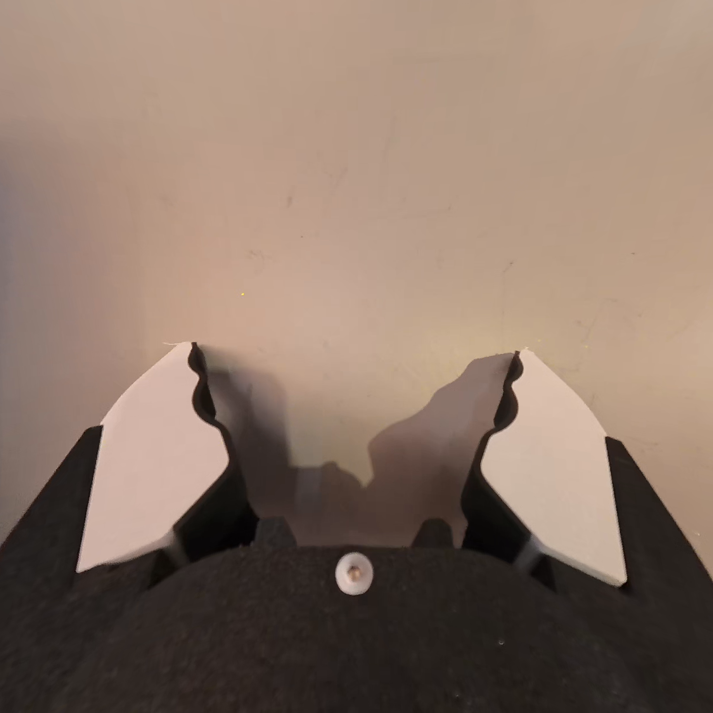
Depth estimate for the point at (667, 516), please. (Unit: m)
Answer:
~0.062 meters
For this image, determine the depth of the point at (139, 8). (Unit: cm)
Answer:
~15.4 centimeters
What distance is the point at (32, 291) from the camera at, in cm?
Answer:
~13.7 centimeters
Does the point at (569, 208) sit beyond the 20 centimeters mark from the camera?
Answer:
No
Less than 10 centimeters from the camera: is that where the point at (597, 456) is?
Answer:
Yes
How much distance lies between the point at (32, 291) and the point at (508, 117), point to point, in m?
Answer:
~0.230 meters
